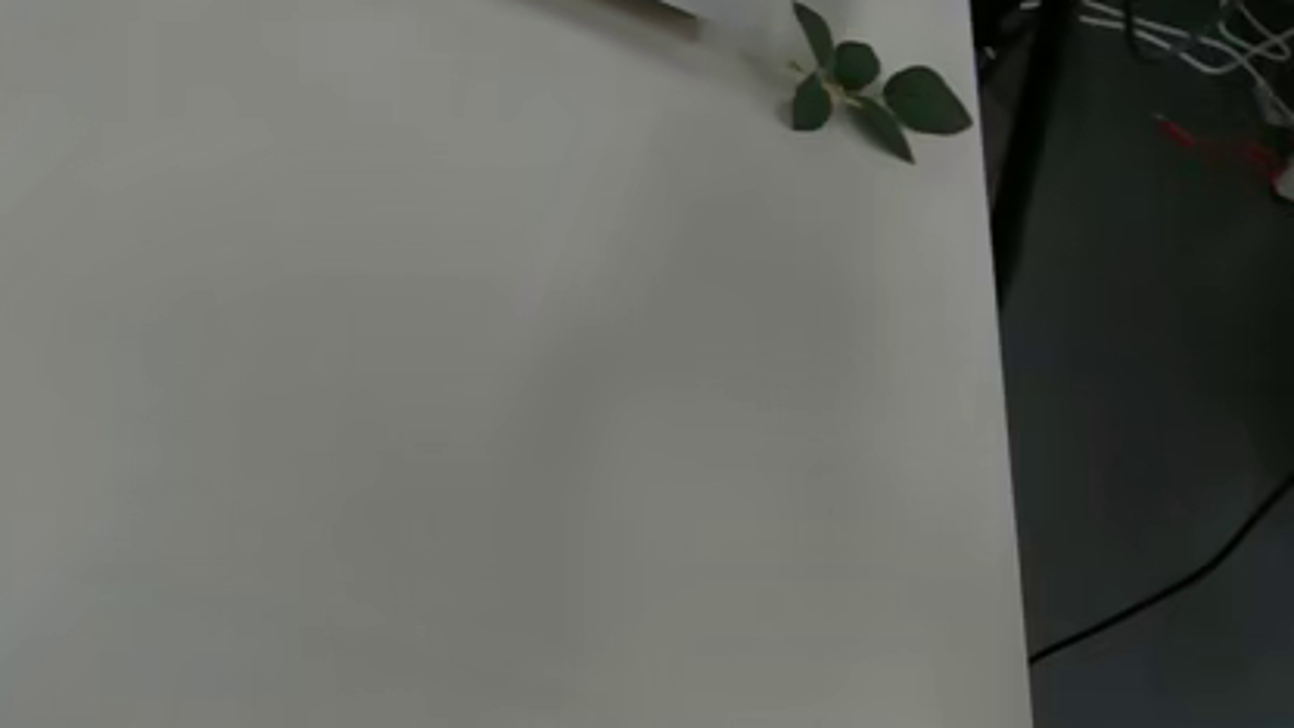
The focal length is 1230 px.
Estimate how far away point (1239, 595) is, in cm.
184.5
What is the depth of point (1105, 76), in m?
2.772
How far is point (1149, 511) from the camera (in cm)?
189.1
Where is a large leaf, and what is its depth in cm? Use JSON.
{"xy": [919, 101], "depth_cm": 78.0}
